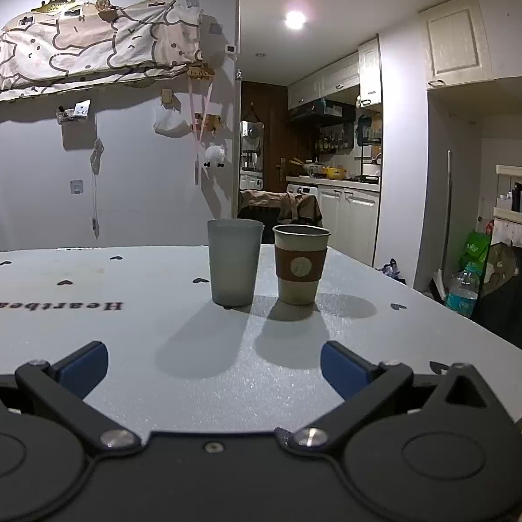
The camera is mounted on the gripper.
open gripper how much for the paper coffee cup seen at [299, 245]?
The physical width of the paper coffee cup seen at [299, 245] comes out to 2.7 in.
